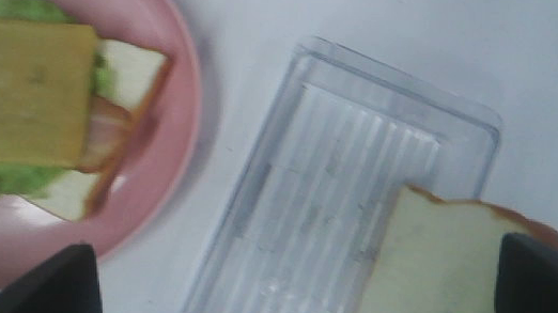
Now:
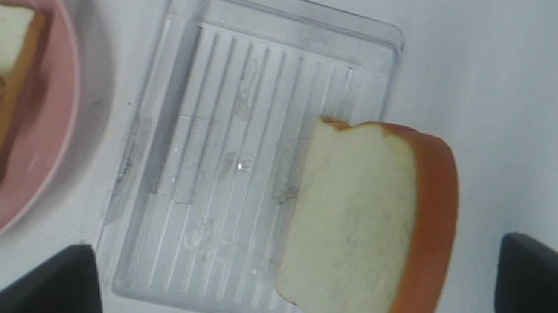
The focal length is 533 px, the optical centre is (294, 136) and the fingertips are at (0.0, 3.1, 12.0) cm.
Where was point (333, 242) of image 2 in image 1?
[426, 311]
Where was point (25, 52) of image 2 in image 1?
[149, 92]
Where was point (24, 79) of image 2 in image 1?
[141, 117]
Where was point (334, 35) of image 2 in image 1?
[432, 111]
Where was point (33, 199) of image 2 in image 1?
[138, 230]
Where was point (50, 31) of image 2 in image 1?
[170, 75]
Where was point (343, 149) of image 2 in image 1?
[439, 221]
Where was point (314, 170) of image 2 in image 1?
[400, 236]
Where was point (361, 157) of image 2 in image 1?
[465, 234]
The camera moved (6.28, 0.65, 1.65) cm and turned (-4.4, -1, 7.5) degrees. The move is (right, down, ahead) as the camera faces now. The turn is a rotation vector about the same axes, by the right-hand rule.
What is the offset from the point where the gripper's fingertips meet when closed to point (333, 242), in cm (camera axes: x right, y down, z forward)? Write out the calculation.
In image 1: (426, 311)
Lens distortion: small
Corrected for the turn = (426, 311) rotated by (4.4, 1, -7.5) degrees = (452, 249)
Shift in x = 452 − 333 = 119 px
Pixels from centre = 452 − 294 = 158 px
Depth = (focal length × move right − pixels from centre × move ahead) ÷ shift = (533 × 6.28 − 158 × 1.65) ÷ 119 = (3347.24 − 260.7) ÷ 119 = 3086.54 ÷ 119 = 25.9 cm
Right of the camera = (x − centre x) × depth ÷ focal length = (333 − 294) × 25.9 ÷ 533 = 1.9 cm
Down from the camera = (y − centre y) × depth ÷ focal length = (242 − 136) × 25.9 ÷ 533 = 5.2 cm
From the fingertips = (right, down, depth) − fingertips = (1.9, 5.2, 25.9) − (0.0, 3.1, 12.0) = (1.9, 2.1, 13.9) cm
If I closed now, would that point be between the fingertips? no
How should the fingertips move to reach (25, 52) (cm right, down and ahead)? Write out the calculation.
In image 1: (149, 92)
Lens distortion: small
Corrected for the turn = (149, 92) rotated by (4.4, 1, -7.5) degrees = (151, 70)
Shift in x = 151 − 25 = 126 px
Pixels from centre = 151 − 294 = -143 px
Depth = (focal length × move right − pixels from centre × move ahead) ÷ shift = (533 × 6.28 − (-143) × 1.65) ÷ 126 = (3347.24 − (-235.95)) ÷ 126 = 3583.19 ÷ 126 = 28.4 cm
Right of the camera ≈ -14.2 cm
Down from the camera ≈ -4.4 cm
From the fingertips = (right, down, depth) − fingertips = (-14.2, -4.4, 28.4) − (0.0, 3.1, 12.0) = (-14.2, -7.5, 16.4) cm
If I closed now, would that point be between the fingertips? no
